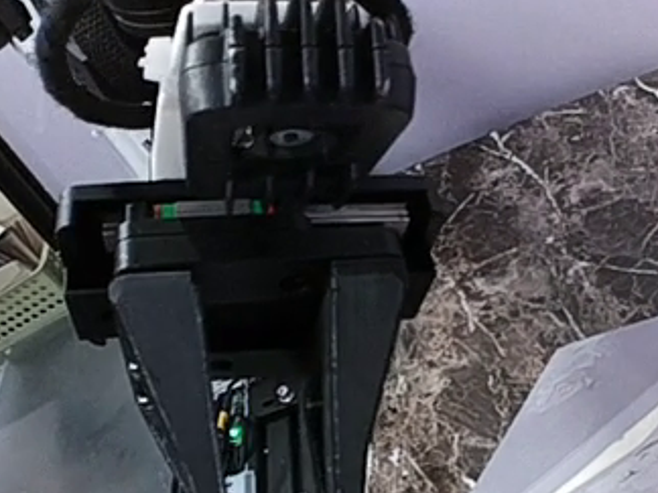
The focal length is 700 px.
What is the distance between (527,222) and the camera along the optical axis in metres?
0.577

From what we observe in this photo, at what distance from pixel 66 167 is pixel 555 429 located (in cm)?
58.5

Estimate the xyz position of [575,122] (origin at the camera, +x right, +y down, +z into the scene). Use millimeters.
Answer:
(238, -125, 645)

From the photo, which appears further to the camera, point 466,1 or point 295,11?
point 466,1

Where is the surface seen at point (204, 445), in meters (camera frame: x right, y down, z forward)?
(-0.028, 0.044, 0.149)

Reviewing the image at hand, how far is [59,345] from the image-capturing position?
2.588 feet

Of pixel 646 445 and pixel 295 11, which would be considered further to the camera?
pixel 646 445

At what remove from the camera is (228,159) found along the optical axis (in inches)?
4.62

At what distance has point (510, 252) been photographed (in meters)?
0.559

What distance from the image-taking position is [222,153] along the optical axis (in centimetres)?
11.5

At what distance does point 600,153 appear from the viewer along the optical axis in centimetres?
59.6

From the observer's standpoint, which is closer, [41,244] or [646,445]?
[646,445]

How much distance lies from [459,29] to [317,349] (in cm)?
57.0

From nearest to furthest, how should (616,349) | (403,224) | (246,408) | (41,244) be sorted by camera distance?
(403,224) < (616,349) < (246,408) < (41,244)

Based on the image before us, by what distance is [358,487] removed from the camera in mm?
153

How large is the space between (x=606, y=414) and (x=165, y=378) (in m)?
0.333

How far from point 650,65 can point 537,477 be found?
51.9 cm

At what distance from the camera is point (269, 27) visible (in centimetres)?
9.6

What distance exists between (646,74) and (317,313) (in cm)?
67.6

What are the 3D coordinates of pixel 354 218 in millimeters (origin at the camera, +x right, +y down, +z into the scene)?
(7, -7, 181)

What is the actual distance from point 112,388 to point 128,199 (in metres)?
0.556

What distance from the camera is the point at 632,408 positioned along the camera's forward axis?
15.62 inches

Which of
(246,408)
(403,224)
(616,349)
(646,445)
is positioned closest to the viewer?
(403,224)
